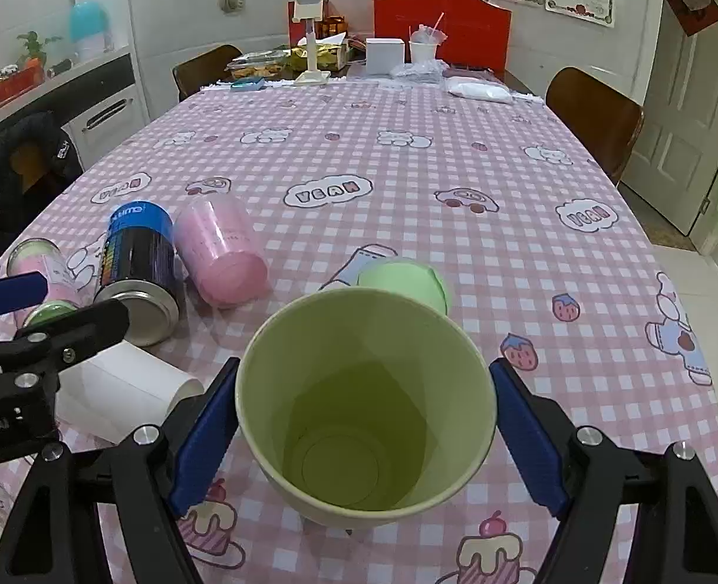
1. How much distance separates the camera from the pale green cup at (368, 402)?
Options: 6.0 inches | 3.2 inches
6.0 inches
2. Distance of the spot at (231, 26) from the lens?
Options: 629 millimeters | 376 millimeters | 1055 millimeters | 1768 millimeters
1055 millimeters
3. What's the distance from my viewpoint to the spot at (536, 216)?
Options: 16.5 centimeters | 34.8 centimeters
34.8 centimeters
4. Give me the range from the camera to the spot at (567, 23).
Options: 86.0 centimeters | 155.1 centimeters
86.0 centimeters
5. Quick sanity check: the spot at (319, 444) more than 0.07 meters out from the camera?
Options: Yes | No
Yes
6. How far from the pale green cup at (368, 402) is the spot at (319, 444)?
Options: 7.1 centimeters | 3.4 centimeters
3.4 centimeters
